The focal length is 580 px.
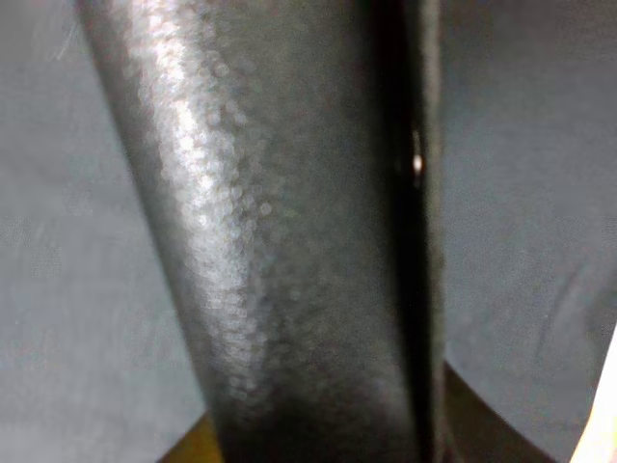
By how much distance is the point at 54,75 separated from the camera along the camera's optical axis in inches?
9.72

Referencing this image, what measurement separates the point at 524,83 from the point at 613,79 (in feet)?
0.14

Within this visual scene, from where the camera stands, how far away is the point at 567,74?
0.27 m

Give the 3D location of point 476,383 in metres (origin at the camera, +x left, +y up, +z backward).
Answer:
(-0.088, -0.080, -0.305)

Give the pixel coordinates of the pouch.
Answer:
(290, 242)

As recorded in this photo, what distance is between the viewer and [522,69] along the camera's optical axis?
0.27m

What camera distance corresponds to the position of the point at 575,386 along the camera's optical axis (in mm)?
312

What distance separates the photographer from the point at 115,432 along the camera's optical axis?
298mm

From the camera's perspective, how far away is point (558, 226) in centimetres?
28.8

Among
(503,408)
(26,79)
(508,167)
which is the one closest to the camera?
(26,79)

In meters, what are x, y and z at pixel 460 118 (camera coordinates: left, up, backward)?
(-0.070, 0.050, -0.268)

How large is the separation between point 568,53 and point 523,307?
12.2cm

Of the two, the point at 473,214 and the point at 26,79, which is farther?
the point at 473,214

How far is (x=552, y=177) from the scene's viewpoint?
0.28 metres

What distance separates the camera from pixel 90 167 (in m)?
0.26

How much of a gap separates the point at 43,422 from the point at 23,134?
0.14m

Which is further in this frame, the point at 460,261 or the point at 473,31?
the point at 460,261

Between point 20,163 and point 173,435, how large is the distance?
0.498ft
